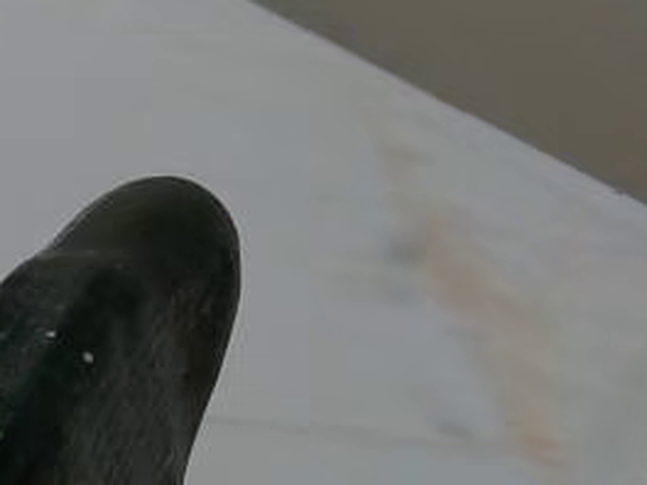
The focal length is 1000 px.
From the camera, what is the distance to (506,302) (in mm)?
315

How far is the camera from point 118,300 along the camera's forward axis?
7.8cm

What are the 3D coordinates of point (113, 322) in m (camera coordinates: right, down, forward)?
(-0.015, 0.006, 0.076)

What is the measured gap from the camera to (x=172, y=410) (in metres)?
0.09

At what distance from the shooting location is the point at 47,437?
67 millimetres

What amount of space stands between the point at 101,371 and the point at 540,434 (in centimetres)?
21.0

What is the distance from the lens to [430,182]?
0.37 m

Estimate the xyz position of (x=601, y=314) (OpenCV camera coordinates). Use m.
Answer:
(0.091, 0.024, 0.322)

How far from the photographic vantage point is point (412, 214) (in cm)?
34.9

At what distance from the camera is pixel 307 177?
0.35 metres

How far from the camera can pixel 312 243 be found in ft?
1.05

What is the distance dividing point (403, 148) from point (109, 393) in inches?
12.71

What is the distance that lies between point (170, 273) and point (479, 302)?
23.4cm

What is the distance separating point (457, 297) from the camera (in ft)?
1.02

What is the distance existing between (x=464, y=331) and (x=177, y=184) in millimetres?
204

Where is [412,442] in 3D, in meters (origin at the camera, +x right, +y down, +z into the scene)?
(0.023, 0.049, 0.254)
